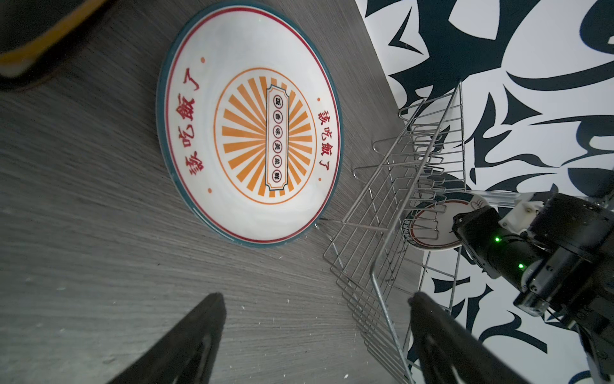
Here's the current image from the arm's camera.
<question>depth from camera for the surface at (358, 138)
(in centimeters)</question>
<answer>The surface at (358, 138) sits about 35.9 centimeters away.</answer>
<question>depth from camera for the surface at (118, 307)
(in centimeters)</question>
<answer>The surface at (118, 307) sits about 13.8 centimeters away.</answer>
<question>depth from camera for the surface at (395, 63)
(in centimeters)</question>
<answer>The surface at (395, 63) sits about 44.1 centimeters away.</answer>
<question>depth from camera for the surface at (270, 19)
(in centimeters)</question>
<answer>The surface at (270, 19) sits about 19.3 centimeters away.</answer>
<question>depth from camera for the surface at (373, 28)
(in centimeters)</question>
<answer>The surface at (373, 28) sits about 39.4 centimeters away.</answer>
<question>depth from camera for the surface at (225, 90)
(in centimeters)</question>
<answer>The surface at (225, 90) sits about 18.1 centimeters away.</answer>
